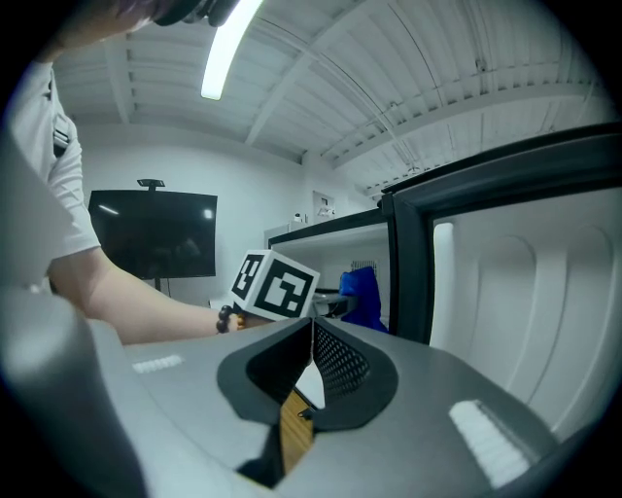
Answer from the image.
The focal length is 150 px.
is pixel [252, 255] nearer to camera compared to pixel [377, 156]
A. Yes B. No
A
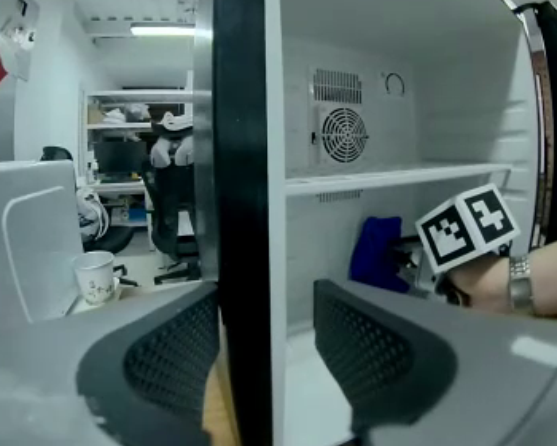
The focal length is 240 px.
is pixel [237, 123] nearer to camera compared to pixel [298, 371]
A. No B. Yes
B
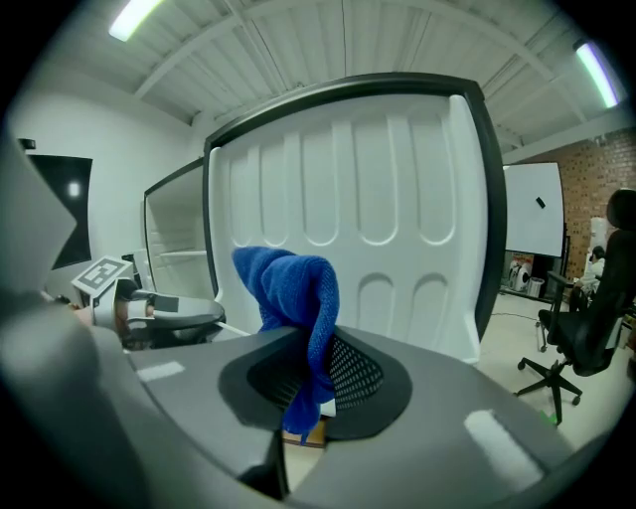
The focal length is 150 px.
is pixel [299, 131] nearer to camera compared to pixel [444, 152]
A. No B. Yes
A
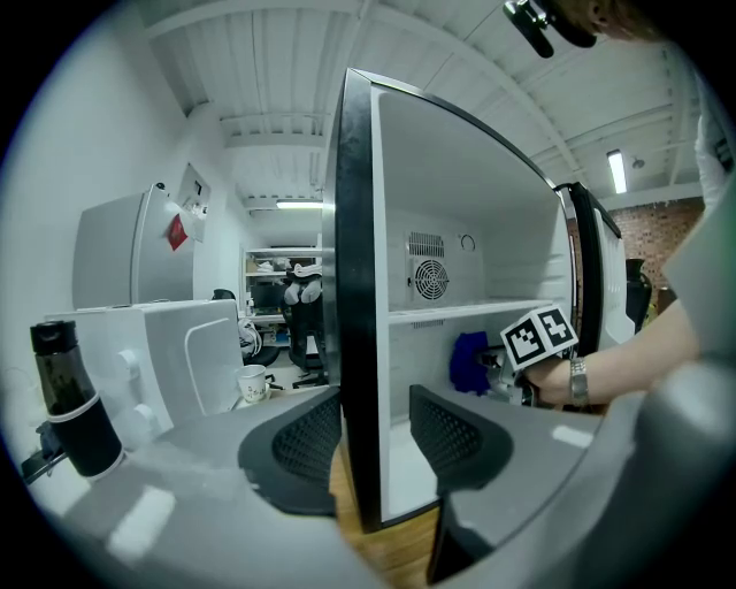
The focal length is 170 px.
is pixel [403, 306] nearer to camera compared to pixel [476, 178]
A. No B. Yes
A
